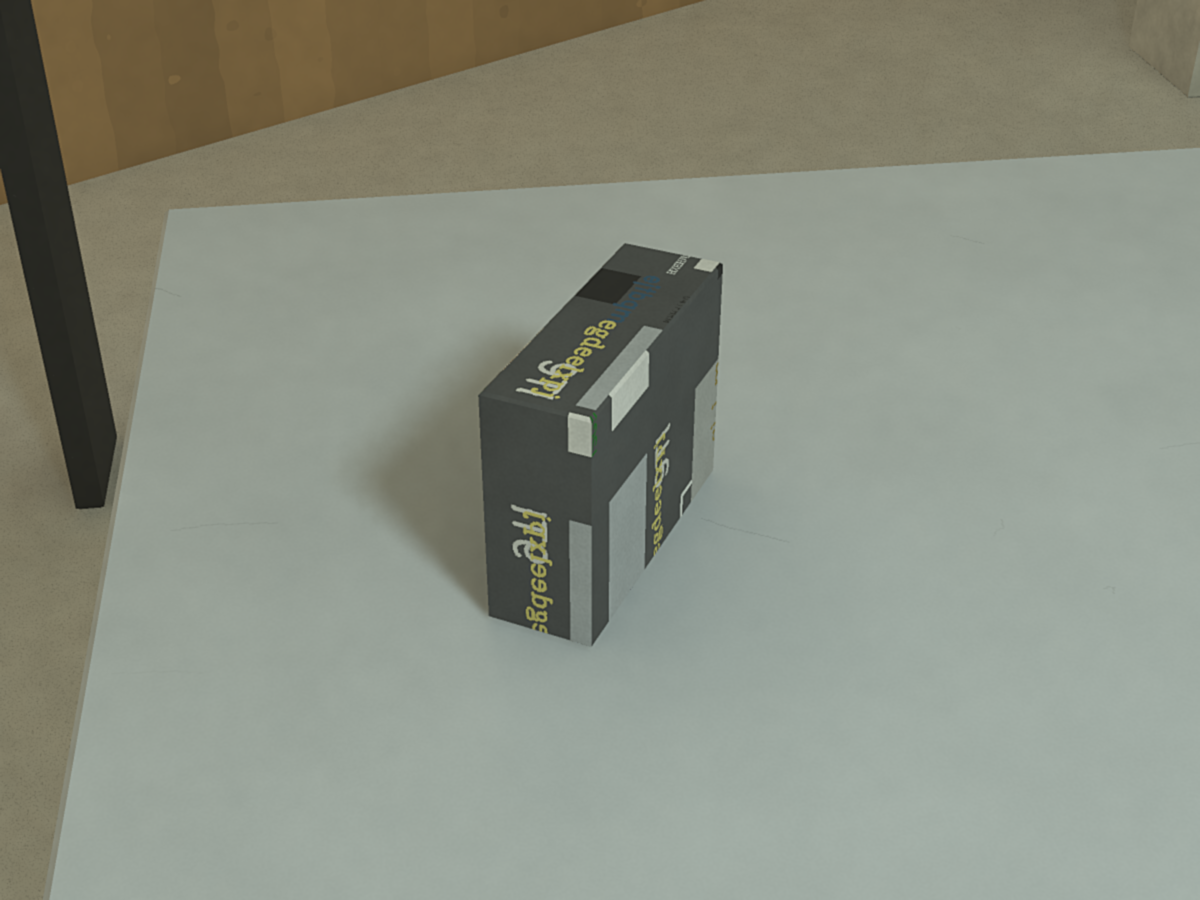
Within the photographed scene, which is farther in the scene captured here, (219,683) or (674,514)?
(674,514)

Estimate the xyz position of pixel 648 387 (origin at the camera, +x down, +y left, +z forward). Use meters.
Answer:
(-0.015, -0.012, 0.399)

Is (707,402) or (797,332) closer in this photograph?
(707,402)

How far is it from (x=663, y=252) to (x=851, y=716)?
13.4 cm

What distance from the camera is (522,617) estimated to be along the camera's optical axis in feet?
1.34

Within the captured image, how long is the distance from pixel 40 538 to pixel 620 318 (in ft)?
4.82

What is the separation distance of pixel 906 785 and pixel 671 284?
0.459 feet

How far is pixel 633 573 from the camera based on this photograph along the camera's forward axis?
0.42 meters

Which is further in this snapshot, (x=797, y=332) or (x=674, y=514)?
(x=797, y=332)

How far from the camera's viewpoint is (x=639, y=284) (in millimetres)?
421

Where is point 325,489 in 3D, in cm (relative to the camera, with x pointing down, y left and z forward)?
(1.1, 7.8, 46.2)

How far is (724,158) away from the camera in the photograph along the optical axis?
8.415ft

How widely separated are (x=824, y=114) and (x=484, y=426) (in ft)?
7.98

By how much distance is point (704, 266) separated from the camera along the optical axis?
0.43m

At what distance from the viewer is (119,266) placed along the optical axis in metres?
2.26

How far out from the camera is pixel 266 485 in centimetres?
46.4

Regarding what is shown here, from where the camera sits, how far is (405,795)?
1.195 feet
